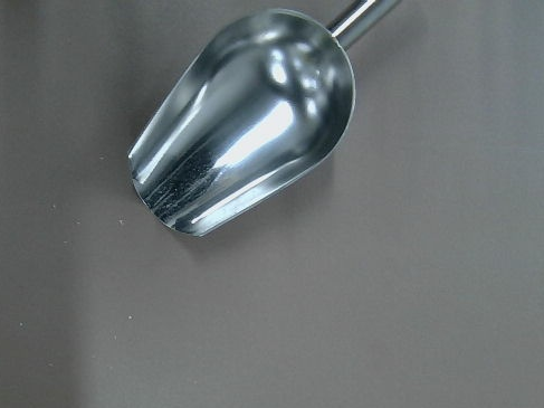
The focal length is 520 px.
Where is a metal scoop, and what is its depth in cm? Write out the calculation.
Location: (246, 116)
Edges: (200, 52), (332, 149)
Apparent span = √((332 − 200)² + (149 − 52)²) = 164 px
Actual span ≈ 9.8 cm
Distance = focal length × actual span ÷ apparent span = 520 × 9.8 ÷ 164 = 31.1 cm
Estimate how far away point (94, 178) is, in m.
0.34
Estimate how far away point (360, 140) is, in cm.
34.6
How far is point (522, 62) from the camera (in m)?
0.35
